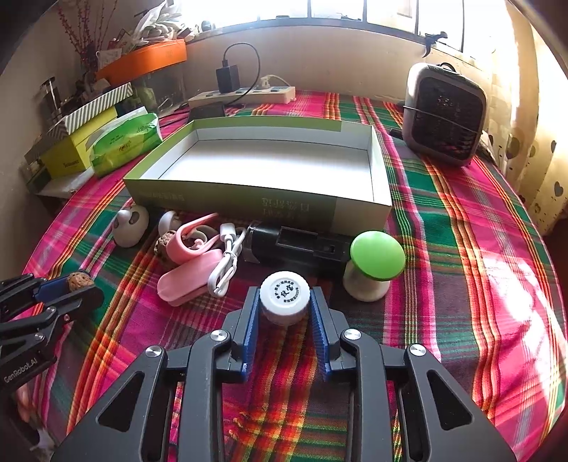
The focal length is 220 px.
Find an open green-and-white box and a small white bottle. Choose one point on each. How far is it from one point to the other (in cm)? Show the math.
Open green-and-white box: at (231, 199), depth: about 15.7 cm
Small white bottle: at (284, 302), depth: about 10.9 cm
Gap across the image: about 7.3 cm
Depth gap = 15.7 - 10.9 = 4.8 cm
Straight-line distance = sqrt(gap across the image^2 + depth gap^2) = sqrt(7.3^2 + 4.8^2) = 8.7 cm
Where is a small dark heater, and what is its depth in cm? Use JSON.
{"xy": [444, 114], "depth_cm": 18.4}
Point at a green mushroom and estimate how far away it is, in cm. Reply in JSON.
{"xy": [377, 256], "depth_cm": 11.1}
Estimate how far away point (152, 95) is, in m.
0.413
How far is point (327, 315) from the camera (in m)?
0.090
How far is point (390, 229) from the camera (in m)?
0.159
